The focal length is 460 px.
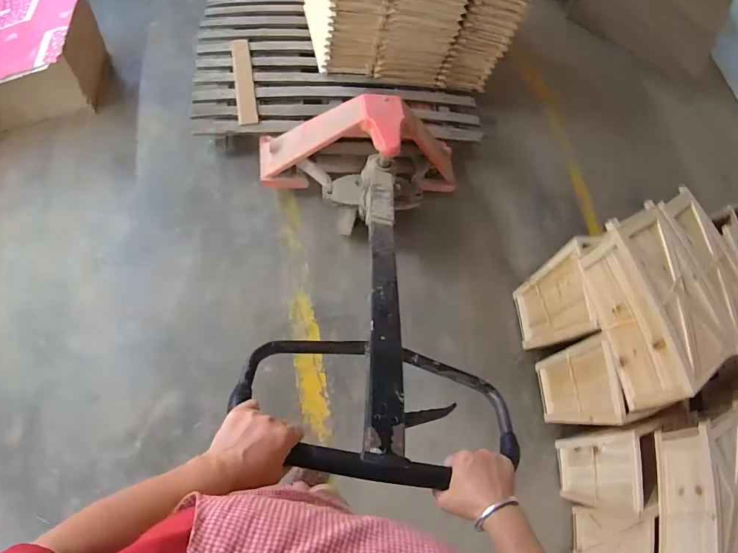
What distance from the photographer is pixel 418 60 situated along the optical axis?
1.473 meters

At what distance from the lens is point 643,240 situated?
96.1cm

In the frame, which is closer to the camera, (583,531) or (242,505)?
(242,505)

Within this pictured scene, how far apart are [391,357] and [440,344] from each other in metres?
0.839

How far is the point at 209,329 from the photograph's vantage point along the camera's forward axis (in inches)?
51.92

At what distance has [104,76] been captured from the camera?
1424 mm

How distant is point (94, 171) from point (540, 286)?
5.114 feet

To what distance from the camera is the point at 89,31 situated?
1.370 m

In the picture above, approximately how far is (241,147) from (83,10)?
0.916m

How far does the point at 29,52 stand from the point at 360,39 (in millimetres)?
1114

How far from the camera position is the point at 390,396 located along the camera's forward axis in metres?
0.582

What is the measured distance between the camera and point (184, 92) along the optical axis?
144.5cm

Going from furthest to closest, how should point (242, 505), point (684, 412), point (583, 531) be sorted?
1. point (583, 531)
2. point (684, 412)
3. point (242, 505)

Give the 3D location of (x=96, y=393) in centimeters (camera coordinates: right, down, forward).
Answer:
(-77.8, 33.6, 112.1)

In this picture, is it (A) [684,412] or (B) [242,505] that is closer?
(B) [242,505]

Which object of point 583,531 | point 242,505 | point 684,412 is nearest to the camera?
point 242,505

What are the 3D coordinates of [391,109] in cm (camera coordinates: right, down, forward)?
(7.0, -43.1, 113.3)

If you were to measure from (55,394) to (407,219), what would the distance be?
126.8 centimetres

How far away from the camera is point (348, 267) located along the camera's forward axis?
146.6cm

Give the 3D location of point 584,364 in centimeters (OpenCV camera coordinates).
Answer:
(62.6, 23.4, 118.9)

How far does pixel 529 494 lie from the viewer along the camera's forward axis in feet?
4.413

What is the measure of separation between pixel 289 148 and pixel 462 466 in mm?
1044

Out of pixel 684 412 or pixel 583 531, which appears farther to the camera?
pixel 583 531
